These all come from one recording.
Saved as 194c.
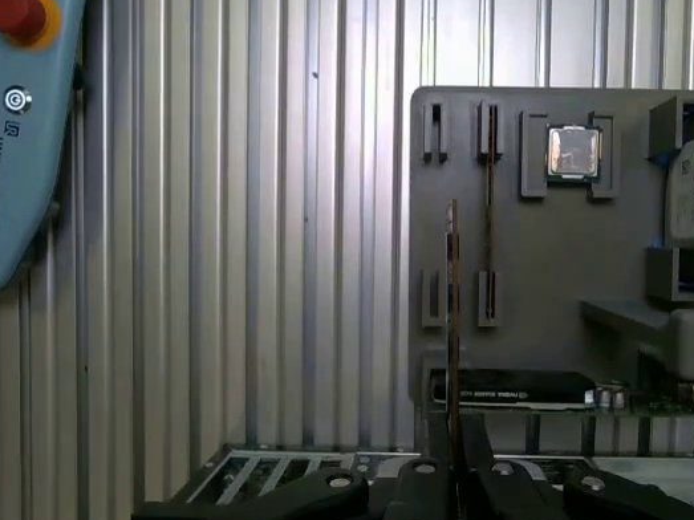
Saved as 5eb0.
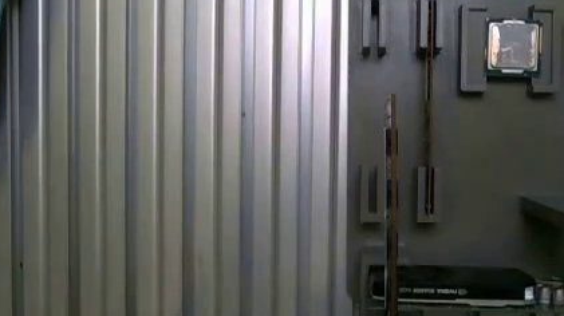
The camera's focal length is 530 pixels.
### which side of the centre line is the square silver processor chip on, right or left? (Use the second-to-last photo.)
Right.

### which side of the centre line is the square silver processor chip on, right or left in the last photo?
Right.

